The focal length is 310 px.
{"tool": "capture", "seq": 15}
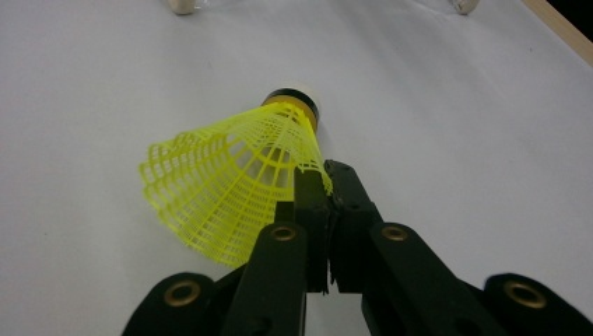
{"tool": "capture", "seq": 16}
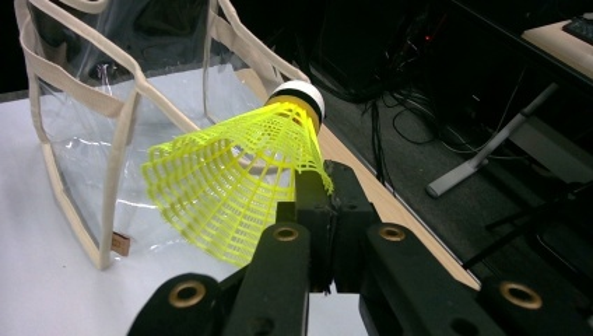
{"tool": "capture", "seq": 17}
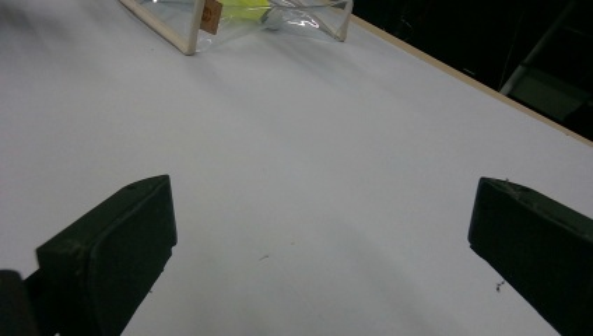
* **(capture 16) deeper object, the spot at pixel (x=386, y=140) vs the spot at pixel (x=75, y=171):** the spot at pixel (x=386, y=140)
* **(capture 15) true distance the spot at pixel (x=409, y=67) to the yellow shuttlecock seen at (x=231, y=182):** 15cm
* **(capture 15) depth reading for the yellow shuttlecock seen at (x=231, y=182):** 10cm
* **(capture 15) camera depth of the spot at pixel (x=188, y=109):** 15cm
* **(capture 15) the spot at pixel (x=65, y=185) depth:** 12cm
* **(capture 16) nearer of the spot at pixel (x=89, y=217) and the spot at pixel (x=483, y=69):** the spot at pixel (x=89, y=217)
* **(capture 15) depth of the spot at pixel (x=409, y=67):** 20cm
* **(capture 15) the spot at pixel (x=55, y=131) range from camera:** 13cm
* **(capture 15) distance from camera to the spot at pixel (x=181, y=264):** 11cm
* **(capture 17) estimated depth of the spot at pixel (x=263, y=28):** 40cm
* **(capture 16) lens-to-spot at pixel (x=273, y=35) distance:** 148cm
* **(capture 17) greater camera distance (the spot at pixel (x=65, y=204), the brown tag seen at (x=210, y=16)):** the brown tag seen at (x=210, y=16)
